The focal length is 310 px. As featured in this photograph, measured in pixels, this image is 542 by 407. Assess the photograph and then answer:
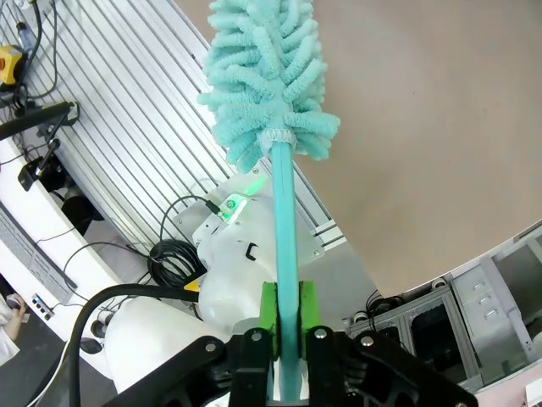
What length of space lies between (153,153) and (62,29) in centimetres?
36.9

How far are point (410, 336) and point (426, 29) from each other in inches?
55.62

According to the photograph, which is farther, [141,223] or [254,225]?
[141,223]

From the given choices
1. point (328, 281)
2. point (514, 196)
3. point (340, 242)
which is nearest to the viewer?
point (514, 196)

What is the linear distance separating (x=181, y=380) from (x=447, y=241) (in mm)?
447

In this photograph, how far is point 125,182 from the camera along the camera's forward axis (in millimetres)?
623

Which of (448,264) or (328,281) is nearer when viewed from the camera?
(448,264)

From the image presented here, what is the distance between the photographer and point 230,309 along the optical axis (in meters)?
0.38

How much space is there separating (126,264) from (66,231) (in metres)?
0.17

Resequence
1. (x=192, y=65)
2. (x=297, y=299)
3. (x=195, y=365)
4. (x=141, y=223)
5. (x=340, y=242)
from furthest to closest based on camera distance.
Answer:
(x=141, y=223), (x=340, y=242), (x=192, y=65), (x=297, y=299), (x=195, y=365)

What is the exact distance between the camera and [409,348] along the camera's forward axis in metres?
1.25

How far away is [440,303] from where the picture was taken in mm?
1340

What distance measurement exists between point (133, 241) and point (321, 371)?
71.1 cm

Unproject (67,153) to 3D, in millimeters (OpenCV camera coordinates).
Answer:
(-483, -137, 609)

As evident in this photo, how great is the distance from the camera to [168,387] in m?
0.08

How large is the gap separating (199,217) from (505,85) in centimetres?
58.8

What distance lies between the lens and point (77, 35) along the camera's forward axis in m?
0.47

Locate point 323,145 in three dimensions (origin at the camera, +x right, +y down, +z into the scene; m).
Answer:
(0.027, -0.032, 0.145)

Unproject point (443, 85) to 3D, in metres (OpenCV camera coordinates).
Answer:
(0.215, -0.156, 0.312)

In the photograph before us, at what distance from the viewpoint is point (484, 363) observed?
3.227 ft

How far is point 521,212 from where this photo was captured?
14.38 inches

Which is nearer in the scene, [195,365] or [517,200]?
[195,365]

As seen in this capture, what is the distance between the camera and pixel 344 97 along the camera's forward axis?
1.135 ft
